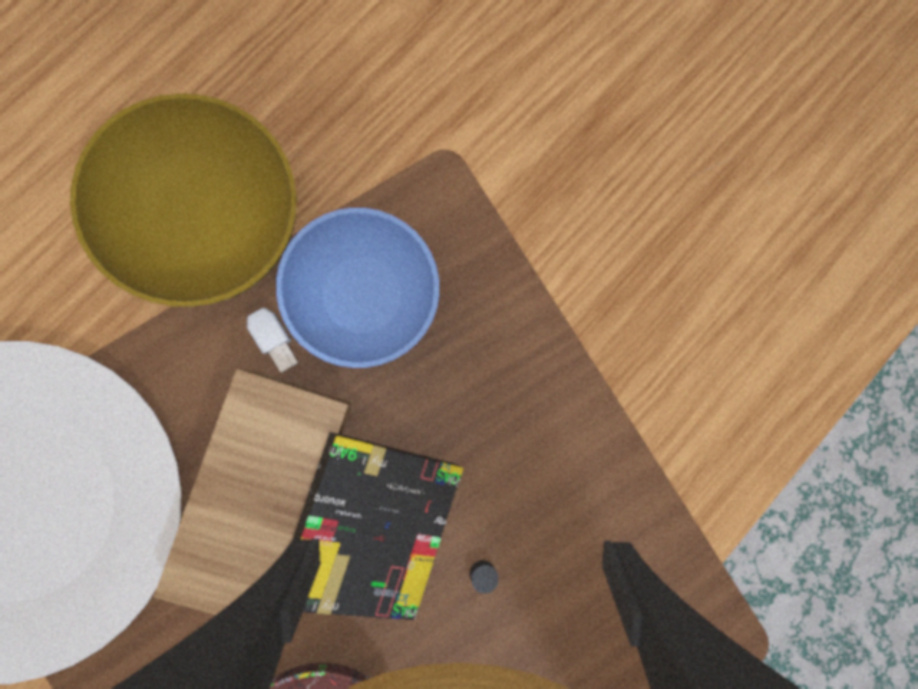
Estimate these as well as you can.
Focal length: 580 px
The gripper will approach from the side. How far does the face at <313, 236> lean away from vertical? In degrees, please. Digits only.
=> 19
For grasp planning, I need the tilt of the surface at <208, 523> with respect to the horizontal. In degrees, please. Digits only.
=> 0
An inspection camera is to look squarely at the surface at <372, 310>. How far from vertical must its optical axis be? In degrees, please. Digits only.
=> 0
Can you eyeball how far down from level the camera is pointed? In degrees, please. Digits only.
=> 83
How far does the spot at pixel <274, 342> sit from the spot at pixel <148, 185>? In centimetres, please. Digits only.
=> 12.7
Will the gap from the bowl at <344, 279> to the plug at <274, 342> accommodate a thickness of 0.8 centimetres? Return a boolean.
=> true
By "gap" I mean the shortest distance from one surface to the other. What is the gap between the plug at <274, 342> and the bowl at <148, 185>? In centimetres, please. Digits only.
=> 1.7
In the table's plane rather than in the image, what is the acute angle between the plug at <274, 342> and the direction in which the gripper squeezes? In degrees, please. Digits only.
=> 58
